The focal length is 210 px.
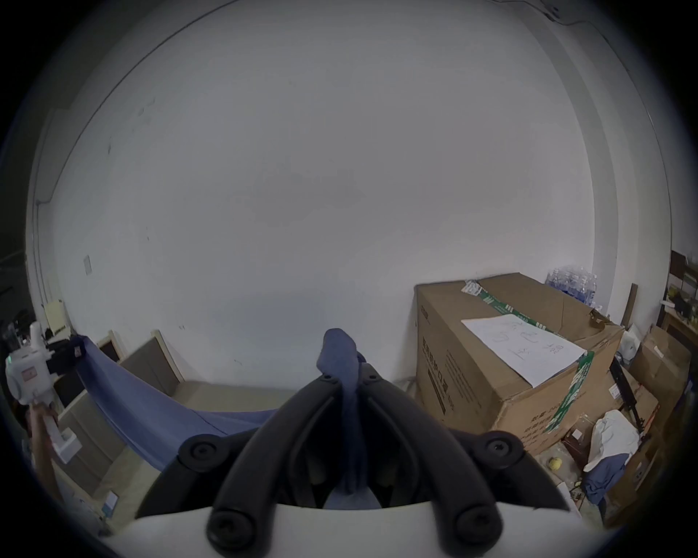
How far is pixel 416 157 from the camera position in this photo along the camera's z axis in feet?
2.243

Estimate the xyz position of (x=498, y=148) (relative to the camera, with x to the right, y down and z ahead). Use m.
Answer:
(0.660, -0.576, 0.634)

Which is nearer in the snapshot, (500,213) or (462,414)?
(462,414)

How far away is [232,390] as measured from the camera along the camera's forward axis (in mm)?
951

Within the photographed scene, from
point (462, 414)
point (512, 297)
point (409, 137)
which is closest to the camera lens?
point (462, 414)

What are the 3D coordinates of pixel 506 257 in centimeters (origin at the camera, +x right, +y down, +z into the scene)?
(71.6, -9.9, 75.8)

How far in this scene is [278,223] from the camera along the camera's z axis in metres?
0.773

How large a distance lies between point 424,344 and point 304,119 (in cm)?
102.0

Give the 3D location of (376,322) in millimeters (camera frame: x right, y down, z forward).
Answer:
(116, 183, 861)

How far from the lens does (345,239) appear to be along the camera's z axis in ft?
2.562

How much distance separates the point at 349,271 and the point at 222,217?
1.978 ft

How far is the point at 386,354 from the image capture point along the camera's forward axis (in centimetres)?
90.2

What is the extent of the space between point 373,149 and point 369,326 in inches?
28.23

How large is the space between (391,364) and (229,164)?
46.01 inches

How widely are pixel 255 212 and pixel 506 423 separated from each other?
1.006 meters

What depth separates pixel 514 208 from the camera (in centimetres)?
70.1

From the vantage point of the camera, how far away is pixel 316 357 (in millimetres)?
917

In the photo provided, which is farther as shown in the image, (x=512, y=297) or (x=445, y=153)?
(x=445, y=153)

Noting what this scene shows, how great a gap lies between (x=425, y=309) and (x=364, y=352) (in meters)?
0.357

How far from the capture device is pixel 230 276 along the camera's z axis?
2.747 ft

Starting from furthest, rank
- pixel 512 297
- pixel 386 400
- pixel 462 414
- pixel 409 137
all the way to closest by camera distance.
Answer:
pixel 409 137, pixel 512 297, pixel 462 414, pixel 386 400

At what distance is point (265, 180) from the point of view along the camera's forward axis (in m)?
0.729

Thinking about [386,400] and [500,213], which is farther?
[500,213]
